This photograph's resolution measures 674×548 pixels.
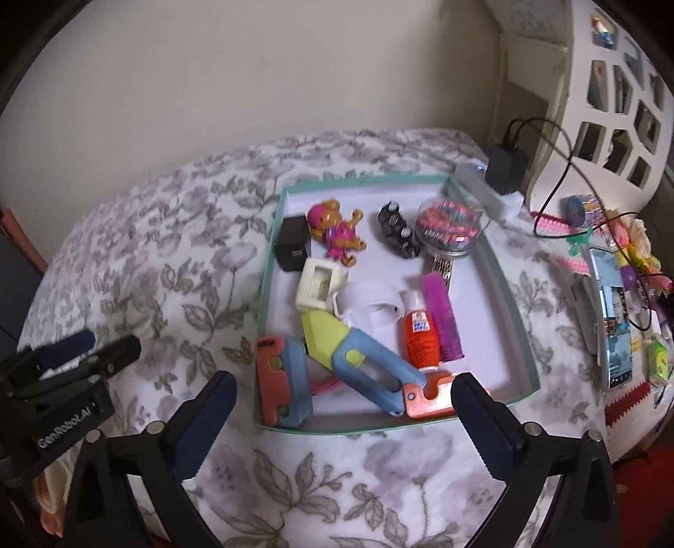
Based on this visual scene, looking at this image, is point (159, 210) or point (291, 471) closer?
point (291, 471)

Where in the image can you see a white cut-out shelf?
[607, 101]

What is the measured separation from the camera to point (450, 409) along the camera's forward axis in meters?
0.168

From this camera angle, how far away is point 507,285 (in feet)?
0.684

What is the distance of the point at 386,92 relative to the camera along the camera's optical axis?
1.363 feet

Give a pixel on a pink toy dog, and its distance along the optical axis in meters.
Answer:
(334, 230), 0.264 meters

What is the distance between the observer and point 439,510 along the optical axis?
0.141 meters

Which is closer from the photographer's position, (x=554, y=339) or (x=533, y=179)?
(x=554, y=339)

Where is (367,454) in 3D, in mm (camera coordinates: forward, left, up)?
(176, -20, -123)

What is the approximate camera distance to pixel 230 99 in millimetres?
406

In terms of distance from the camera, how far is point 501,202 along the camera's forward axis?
0.935ft

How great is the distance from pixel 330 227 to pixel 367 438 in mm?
205

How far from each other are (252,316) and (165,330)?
0.120 metres

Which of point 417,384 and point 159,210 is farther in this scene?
point 159,210

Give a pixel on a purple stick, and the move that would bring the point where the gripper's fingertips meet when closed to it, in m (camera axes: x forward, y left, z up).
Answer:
(442, 322), offset (0.080, -0.085, 0.015)

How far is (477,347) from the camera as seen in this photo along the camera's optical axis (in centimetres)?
21.0

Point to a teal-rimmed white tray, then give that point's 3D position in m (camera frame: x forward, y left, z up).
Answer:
(511, 303), at (0.204, -0.157, -0.006)

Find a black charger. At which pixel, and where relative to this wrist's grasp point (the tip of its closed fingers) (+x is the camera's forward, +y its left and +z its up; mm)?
(504, 168), offset (124, -205, 200)

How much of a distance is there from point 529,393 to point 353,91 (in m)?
0.583

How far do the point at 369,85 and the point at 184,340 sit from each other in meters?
0.561

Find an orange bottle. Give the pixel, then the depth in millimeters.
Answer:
(419, 337), 201 millimeters

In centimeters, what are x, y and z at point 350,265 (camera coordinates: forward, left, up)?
(26.7, -0.9, 3.2)

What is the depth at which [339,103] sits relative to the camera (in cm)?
43.8
